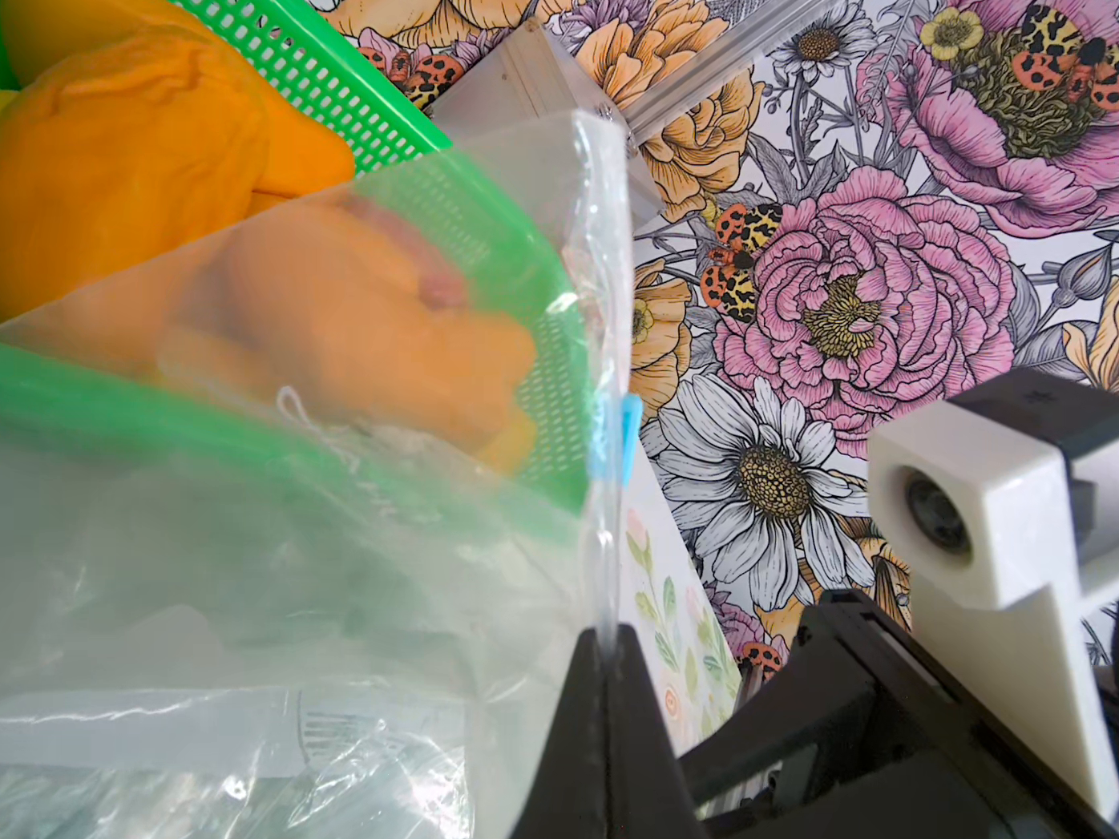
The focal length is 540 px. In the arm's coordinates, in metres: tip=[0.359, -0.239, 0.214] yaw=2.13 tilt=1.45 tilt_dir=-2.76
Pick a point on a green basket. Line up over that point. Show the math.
Green basket: at (300, 54)
Where the gripper would land: (74, 825)
Offset right in the picture ~ -0.123 m (measured parallel to the ground, though from here the point appears right of the landing spot)
Offset up in the picture ~ 0.306 m
Picture right, in the arm's axes = (cos(yaw), sin(yaw)) = (cos(2.13), sin(2.13)) = (-0.531, 0.848)
Picture up, in the arm's axes = (-sin(yaw), cos(yaw)) = (-0.848, -0.531)
Move = offset right * picture right + offset up * picture up = -0.123 * (-0.531, 0.848) + 0.306 * (-0.848, -0.531) = (-0.194, -0.267) m
New position = tip + move = (0.359, -0.239) + (-0.194, -0.267) = (0.165, -0.506) m
Length of the move = sqrt((-0.194)**2 + (-0.267)**2) = 0.330 m
Lined up before moving (within 0.02 m)? 0.330 >= 0.02, so no
